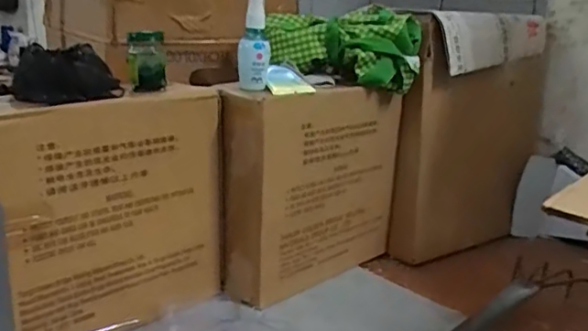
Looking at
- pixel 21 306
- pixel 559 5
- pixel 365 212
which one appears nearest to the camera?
pixel 21 306

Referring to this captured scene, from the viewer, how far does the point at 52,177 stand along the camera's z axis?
0.57 metres

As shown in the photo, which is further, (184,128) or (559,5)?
(559,5)

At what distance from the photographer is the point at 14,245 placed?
1.833 ft

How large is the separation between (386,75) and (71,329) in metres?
0.51

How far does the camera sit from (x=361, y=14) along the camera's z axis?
2.719ft

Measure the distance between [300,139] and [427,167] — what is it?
26.2 centimetres

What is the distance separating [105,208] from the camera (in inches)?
24.50

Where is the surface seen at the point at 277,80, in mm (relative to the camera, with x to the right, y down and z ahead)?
(-21, -111, 752)

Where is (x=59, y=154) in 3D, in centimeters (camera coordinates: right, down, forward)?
(-23.3, -1.1, 56.9)

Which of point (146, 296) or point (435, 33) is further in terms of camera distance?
point (435, 33)

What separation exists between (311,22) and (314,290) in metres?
0.38

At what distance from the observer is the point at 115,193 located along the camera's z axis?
2.051 feet

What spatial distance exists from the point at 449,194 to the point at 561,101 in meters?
0.32

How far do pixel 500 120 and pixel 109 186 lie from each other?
70.9cm

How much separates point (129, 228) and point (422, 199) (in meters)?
0.46

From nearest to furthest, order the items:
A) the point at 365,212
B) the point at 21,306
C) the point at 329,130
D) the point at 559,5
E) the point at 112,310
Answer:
the point at 21,306 < the point at 112,310 < the point at 329,130 < the point at 365,212 < the point at 559,5

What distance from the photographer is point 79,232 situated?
1.986 ft

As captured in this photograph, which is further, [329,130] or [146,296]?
[329,130]

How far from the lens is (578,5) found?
99.6 centimetres

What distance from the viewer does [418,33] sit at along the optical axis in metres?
0.80

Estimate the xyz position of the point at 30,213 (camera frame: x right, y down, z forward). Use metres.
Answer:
(-0.257, 0.047, 0.559)

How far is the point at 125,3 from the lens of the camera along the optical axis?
2.822 ft
